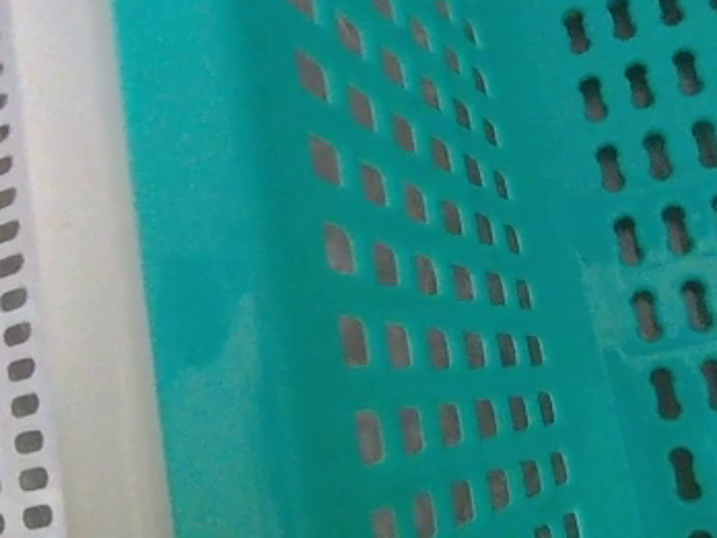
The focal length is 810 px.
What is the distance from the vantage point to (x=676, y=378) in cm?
17.4

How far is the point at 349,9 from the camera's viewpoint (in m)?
0.117

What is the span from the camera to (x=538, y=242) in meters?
0.179

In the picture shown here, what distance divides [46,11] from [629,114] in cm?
13.8

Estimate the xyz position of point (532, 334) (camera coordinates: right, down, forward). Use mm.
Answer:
(34, 13, 162)

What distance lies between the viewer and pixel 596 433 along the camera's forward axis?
170 mm

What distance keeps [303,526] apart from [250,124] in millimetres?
39

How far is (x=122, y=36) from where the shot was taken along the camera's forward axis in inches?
3.26

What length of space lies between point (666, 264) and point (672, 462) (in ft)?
0.137

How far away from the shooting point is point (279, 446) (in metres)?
0.075

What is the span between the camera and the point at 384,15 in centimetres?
13.2

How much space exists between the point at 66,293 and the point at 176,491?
0.076 feet

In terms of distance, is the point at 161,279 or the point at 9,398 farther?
the point at 9,398

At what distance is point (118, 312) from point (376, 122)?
5.2cm

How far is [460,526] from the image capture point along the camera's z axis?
0.107 m

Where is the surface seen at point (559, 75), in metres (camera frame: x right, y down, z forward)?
(0.045, -0.044, 0.190)

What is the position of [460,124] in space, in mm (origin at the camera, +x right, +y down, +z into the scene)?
(19, -27, 155)

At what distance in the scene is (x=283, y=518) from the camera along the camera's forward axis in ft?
0.241

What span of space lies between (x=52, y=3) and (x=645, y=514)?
147 millimetres

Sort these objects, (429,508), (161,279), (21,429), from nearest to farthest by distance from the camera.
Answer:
1. (161,279)
2. (429,508)
3. (21,429)

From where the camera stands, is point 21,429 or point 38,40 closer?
point 38,40

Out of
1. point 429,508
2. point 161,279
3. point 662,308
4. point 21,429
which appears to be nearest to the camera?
point 161,279

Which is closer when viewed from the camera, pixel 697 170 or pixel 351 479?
pixel 351 479
